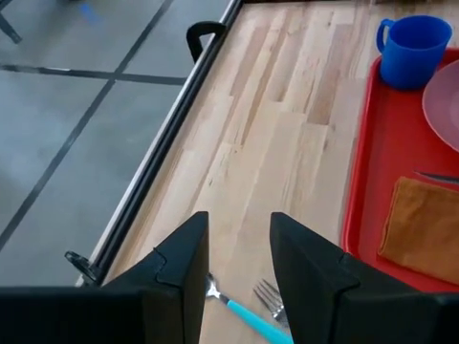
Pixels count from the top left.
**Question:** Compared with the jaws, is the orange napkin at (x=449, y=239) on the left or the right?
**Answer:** Right.

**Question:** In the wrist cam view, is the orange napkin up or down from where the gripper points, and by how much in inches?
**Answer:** Down by 6.1 inches.

